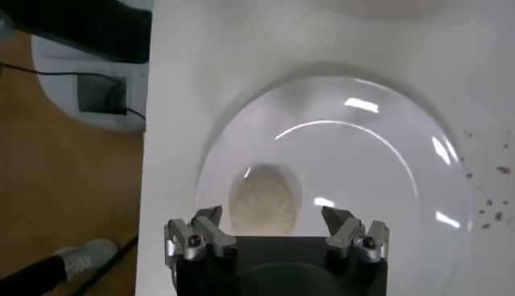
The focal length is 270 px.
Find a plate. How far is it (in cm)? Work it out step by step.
Position in the image: (362, 152)
Edges: (224, 128), (469, 222)
Span in pixels = sqrt((469 - 224)**2 + (222 - 128)**2) = 262 px
Actual span ~ 30.9 cm
Depth = focal length * actual span / span in pixels = 270 * 30.9 / 262 = 31.8 cm
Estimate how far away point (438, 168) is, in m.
0.31
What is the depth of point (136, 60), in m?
0.85
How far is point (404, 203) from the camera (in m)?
0.32
